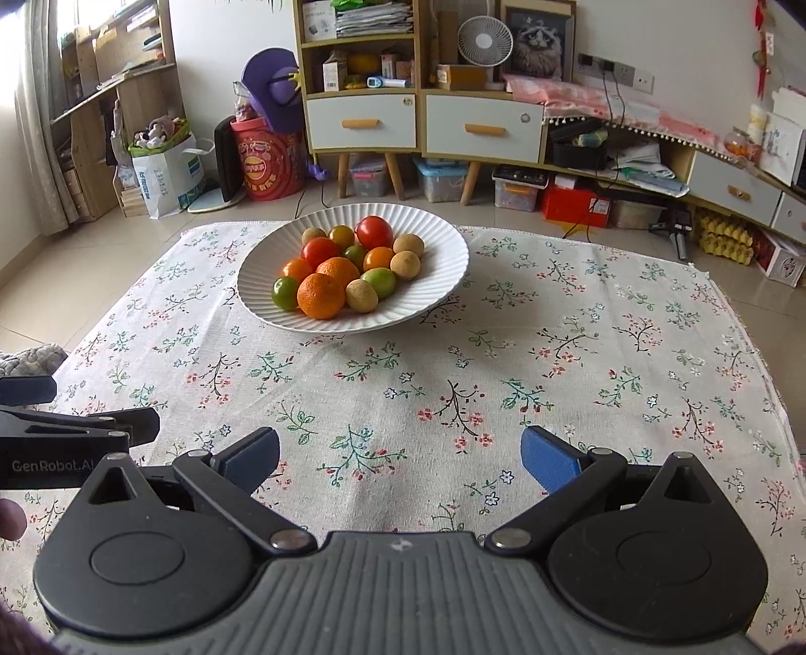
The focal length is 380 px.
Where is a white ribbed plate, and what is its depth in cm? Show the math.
Location: (446, 258)
Opposite edges: (237, 290), (467, 247)
Span in the image = sqrt((467 - 237)^2 + (290 - 247)^2) = 234 px
Actual span: about 20.2 cm
Depth = focal length * actual span / span in the image = 380 * 20.2 / 234 = 32.8 cm
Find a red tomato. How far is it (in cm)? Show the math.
Location: (373, 233)
Opposite edges: (356, 235), (391, 229)
Span in the image = sqrt((391 - 356)^2 + (235 - 229)^2) = 36 px
Actual span: about 3.4 cm
Depth = focal length * actual span / span in the image = 380 * 3.4 / 36 = 35.9 cm
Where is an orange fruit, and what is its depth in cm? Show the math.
Location: (320, 297)
Opposite edges: (302, 282), (338, 311)
Span in the image = sqrt((338 - 302)^2 + (311 - 282)^2) = 46 px
Actual span: about 3.5 cm
Depth = focal length * actual span / span in the image = 380 * 3.5 / 46 = 28.9 cm
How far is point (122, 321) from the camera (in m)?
0.341
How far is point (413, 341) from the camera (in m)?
0.295
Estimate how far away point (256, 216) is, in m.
1.220
